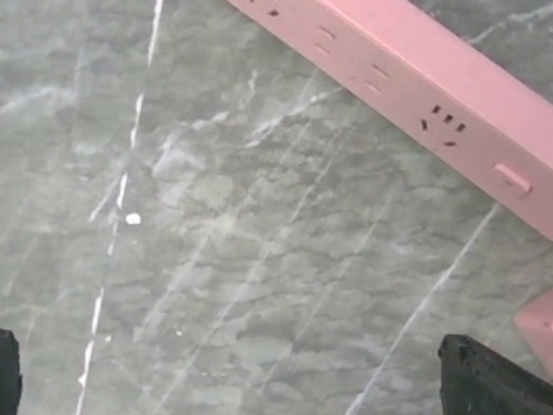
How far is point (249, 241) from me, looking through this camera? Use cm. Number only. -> 34.6
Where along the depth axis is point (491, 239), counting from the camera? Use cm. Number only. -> 33.3
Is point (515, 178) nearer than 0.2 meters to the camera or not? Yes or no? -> no
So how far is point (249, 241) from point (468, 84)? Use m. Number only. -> 0.123
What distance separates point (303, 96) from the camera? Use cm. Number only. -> 34.8
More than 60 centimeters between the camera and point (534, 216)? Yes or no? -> no
